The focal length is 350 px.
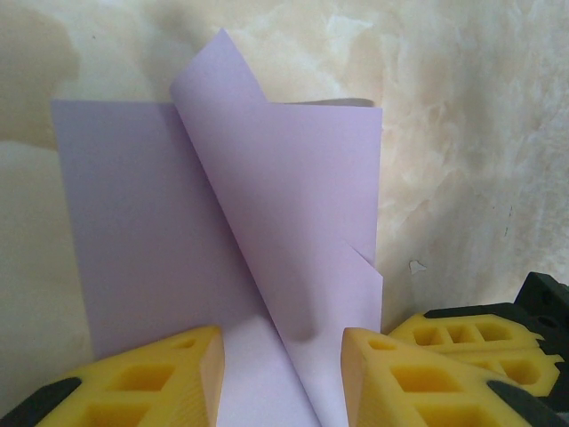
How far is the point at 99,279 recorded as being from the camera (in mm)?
74

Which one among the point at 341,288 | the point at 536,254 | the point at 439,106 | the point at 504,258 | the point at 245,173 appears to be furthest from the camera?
the point at 536,254

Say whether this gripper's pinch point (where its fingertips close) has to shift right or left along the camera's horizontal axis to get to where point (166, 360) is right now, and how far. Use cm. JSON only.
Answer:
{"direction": "left", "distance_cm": 2.4}

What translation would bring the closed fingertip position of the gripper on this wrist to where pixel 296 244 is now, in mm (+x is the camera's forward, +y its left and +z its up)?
(13, -5, 26)

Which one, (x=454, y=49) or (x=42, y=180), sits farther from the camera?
(x=454, y=49)

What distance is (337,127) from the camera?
0.366ft

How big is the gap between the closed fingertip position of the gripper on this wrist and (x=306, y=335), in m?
0.02

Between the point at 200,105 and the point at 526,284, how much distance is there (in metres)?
0.17

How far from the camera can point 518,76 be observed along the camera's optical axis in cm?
20.4

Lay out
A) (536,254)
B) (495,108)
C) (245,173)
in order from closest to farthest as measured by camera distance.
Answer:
(245,173), (495,108), (536,254)

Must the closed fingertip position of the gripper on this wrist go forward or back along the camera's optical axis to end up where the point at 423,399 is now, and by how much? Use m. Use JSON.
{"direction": "back", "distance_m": 0.035}

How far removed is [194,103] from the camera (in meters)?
0.08

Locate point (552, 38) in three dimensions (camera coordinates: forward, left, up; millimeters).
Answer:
(231, -182, 118)

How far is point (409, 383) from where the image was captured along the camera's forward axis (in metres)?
0.07

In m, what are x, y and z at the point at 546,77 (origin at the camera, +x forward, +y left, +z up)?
(0.236, -0.183, 0.095)

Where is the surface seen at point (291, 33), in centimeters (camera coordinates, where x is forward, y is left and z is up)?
(9.6, -0.3, 5.0)

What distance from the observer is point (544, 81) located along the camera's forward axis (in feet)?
0.77

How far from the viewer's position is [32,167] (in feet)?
0.21

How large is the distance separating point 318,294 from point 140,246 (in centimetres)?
6.2

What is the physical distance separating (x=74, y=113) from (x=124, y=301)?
1.59 inches

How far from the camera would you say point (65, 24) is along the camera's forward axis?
0.207 feet

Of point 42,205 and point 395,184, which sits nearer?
point 42,205

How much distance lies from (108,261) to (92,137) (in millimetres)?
26

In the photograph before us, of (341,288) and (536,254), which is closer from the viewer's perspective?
(341,288)

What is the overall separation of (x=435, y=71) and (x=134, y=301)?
143mm

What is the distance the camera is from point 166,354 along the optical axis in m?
0.07

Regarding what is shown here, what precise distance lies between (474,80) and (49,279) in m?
0.19
